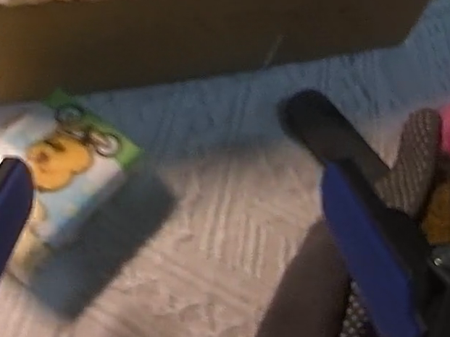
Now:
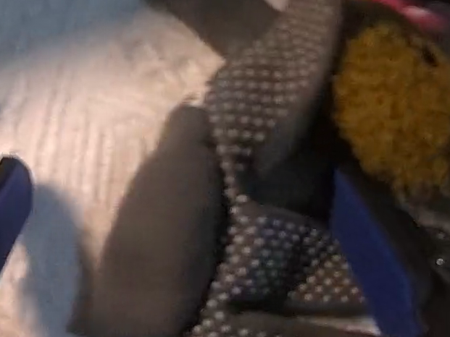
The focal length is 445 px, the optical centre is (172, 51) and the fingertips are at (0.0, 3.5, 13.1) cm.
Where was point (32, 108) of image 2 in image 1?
[204, 203]
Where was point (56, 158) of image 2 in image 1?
[225, 245]
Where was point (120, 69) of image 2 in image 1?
[271, 183]
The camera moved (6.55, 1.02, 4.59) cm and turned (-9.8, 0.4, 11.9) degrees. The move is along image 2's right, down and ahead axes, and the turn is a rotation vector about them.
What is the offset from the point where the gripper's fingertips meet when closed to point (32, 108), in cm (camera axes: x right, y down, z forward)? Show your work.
In image 1: (204, 203)
Lens distortion: small
Corrected for the turn = (204, 203) rotated by (9.8, -0.4, -11.9) degrees = (221, 113)
Shift in x = 221 - 32 = 189 px
Pixels from centre = 221 - 172 = 49 px
Depth = (focal length · move right - pixels from centre · move ahead) / shift = (445 · 6.55 - 49 · 4.59) / 189 = (2914.75 - 224.91) / 189 = 2689.84 / 189 = 14.2 cm
Right of the camera ≈ -4.7 cm
Down from the camera ≈ 1.9 cm
From the fingertips = (right, down, depth) - fingertips = (-4.7, 1.9, 14.2) - (0.0, 3.5, 13.1) = (-4.7, -1.6, 1.1) cm
Between the fingers? no
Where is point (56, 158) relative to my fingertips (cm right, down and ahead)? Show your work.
In image 1: (225, 245)
Lens distortion: large, but it mostly cancels out here
Corrected for the turn = (225, 245) rotated by (9.8, -0.4, -11.9) degrees = (248, 147)
Shift in x = 248 - 56 = 192 px
Pixels from centre = 248 - 172 = 76 px
Depth = (focal length · move right - pixels from centre · move ahead) / shift = (445 · 6.55 - 76 · 4.59) / 192 = (2914.75 - 348.84) / 192 = 2565.91 / 192 = 13.4 cm
Right of the camera ≈ -3.6 cm
Down from the camera ≈ 3.4 cm
From the fingertips = (right, down, depth) - fingertips = (-3.6, 3.4, 13.4) - (0.0, 3.5, 13.1) = (-3.6, -0.1, 0.3) cm
Between the fingers? maybe
